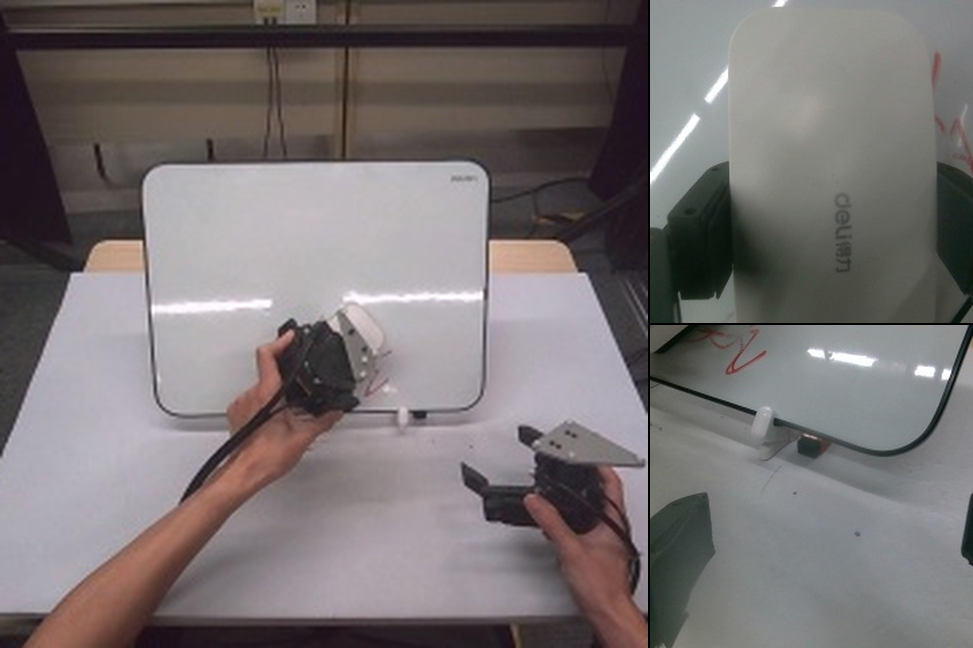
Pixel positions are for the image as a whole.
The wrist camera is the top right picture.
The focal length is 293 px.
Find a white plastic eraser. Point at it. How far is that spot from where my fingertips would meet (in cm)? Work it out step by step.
Where the fingertips would meet: pixel (827, 180), depth ≈ 11.4 cm
White plastic eraser: pixel (829, 135), depth ≈ 7.9 cm
Ahead = object depth − fingertip depth = 7.9 − 11.4 = -3.5 cm
Right of the fingertips ≈ -0.2 cm
Down from the fingertips ≈ -1.5 cm
Total distance = √(ahead² + right² + down²) = √((-3.5)² + (-0.2)² + (-1.5)²) = 3.8 cm
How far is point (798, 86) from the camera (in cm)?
8.0
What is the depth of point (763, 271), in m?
0.080
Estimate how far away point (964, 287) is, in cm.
7.2
